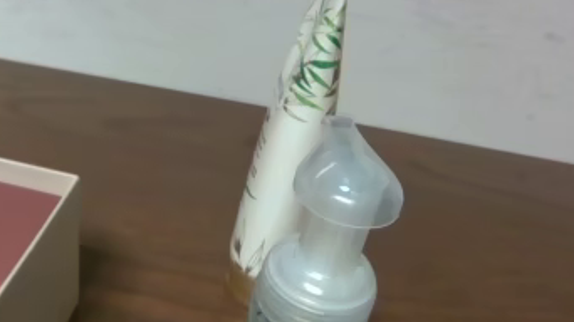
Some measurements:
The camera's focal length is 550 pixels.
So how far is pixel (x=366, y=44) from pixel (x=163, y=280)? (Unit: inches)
From pixel (x=366, y=44) to pixel (x=163, y=280) it is 13.0 inches.
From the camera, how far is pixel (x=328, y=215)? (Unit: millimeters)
Pixel (x=328, y=215) is at a depth of 169 millimeters.
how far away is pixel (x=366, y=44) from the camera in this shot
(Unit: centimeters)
In camera coordinates, pixel (x=366, y=44) has a depth of 56.1 centimeters.
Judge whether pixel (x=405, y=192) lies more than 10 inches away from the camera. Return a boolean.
True
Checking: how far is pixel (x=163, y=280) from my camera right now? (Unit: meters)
The depth of pixel (x=163, y=280) is 0.344 meters.
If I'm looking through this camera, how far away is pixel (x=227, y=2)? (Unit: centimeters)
Pixel (x=227, y=2) sits 54.1 centimeters from the camera.
